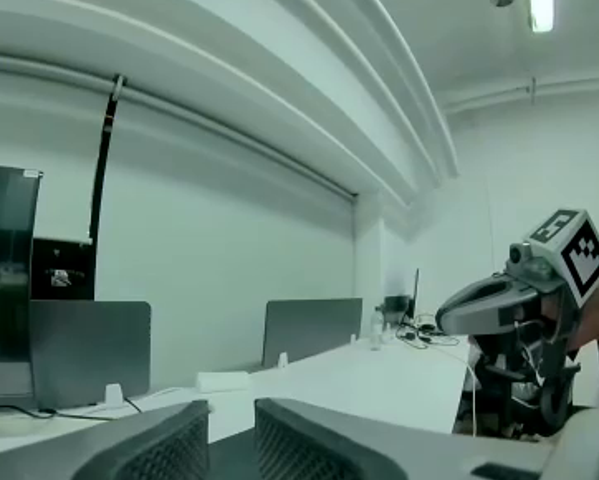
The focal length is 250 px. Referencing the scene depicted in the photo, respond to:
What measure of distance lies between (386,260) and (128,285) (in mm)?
1791

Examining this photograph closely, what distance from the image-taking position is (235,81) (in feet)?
3.006

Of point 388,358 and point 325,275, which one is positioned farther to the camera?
point 325,275

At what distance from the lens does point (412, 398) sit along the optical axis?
65.7 cm

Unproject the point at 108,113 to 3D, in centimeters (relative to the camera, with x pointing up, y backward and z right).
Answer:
(48.9, -69.2, -63.9)

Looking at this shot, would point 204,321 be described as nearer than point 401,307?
Yes

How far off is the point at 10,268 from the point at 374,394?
2.942ft

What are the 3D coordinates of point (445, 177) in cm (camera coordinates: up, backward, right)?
(60.2, -236.8, 139.8)

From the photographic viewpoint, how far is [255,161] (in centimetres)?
124.8

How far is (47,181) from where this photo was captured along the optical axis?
514 millimetres

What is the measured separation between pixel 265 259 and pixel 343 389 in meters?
0.711

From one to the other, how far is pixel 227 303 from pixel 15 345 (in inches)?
33.18

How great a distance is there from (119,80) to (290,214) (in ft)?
3.366

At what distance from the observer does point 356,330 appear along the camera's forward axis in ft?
4.527

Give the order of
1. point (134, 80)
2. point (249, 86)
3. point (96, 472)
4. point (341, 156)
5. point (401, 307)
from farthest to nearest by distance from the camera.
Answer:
point (401, 307), point (341, 156), point (249, 86), point (134, 80), point (96, 472)

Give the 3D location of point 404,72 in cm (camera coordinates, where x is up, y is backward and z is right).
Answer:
(77.6, -110.0, 51.7)

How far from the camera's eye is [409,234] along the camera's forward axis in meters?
2.693

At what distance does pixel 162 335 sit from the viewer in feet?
2.495

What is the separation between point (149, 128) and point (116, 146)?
0.518 feet

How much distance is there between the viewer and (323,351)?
43.13 inches

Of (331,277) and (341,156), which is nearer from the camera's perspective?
(341,156)

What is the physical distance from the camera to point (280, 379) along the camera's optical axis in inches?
28.73

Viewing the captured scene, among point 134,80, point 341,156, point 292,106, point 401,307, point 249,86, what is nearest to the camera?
point 134,80
